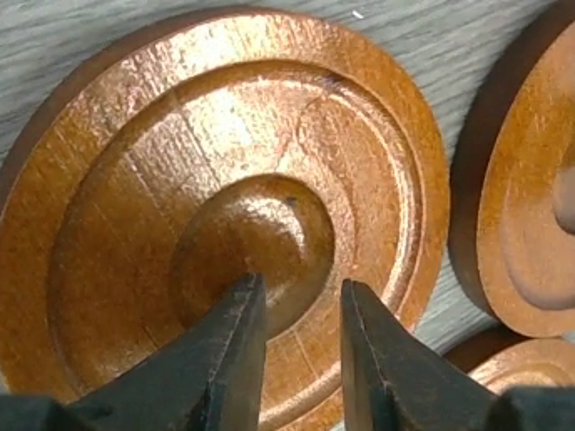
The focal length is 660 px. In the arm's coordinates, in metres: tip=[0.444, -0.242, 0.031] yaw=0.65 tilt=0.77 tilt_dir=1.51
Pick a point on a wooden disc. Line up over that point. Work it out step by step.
Wooden disc: pixel (228, 144)
Spot straight below the gripper: (295, 285)
Offset right in the picture: about -0.017 m
Offset up in the picture: about 0.036 m
Picture right, in the arm's axes = (cos(yaw), sin(yaw)) = (cos(0.65), sin(0.65)) = (0.796, 0.605)
Picture up, in the arm's axes = (-sin(yaw), cos(yaw)) = (-0.605, 0.796)
Move = offset right * picture right + offset up * picture up = -0.017 * (0.796, 0.605) + 0.036 * (-0.605, 0.796) = (-0.035, 0.018) m
New position = tip + move = (0.444, -0.242) + (-0.035, 0.018) = (0.409, -0.224) m
Distance to move = sqrt((-0.035)^2 + 0.018^2) = 0.039 m
Lined up already (within 0.02 m)? 0.039 >= 0.02, so no
